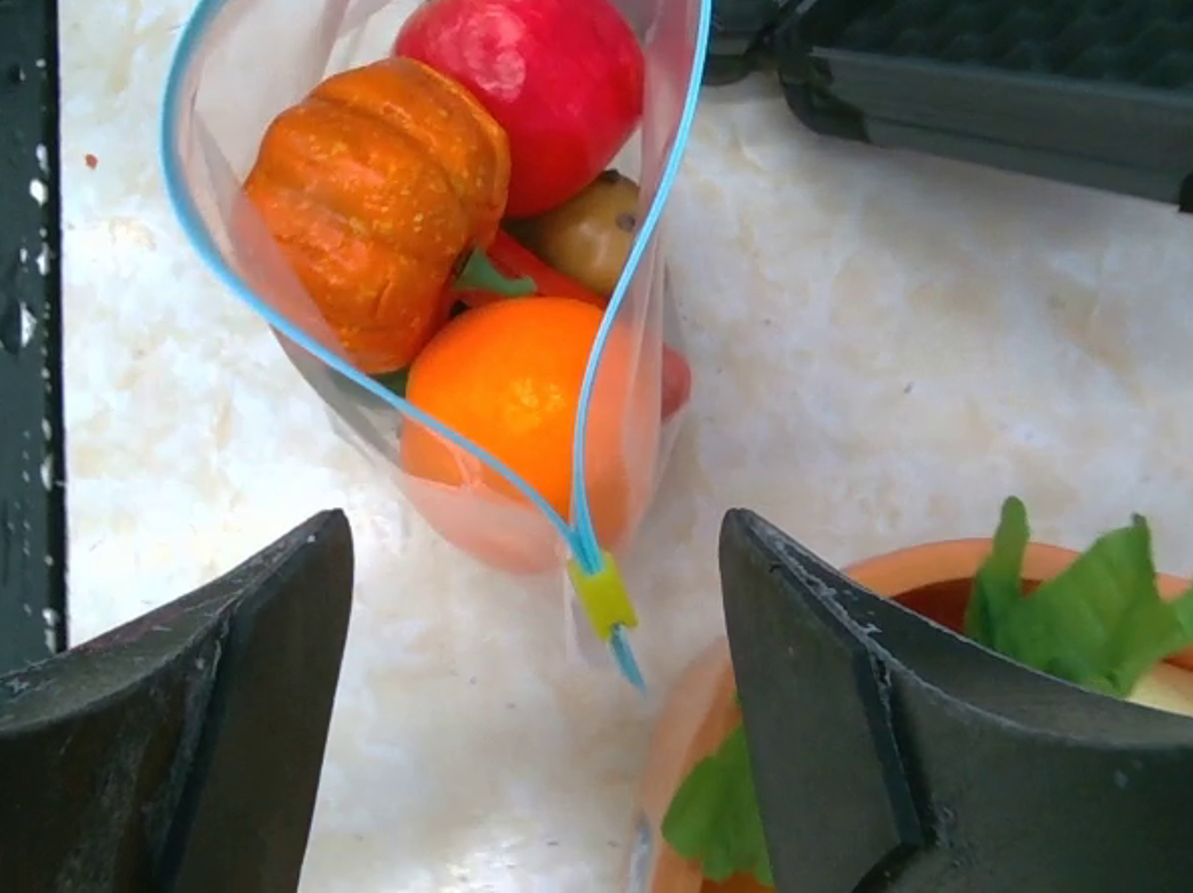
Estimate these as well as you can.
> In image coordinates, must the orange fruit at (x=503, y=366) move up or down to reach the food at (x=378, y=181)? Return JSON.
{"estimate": "up"}
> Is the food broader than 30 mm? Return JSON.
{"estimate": true}
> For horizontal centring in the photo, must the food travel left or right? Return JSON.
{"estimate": "right"}
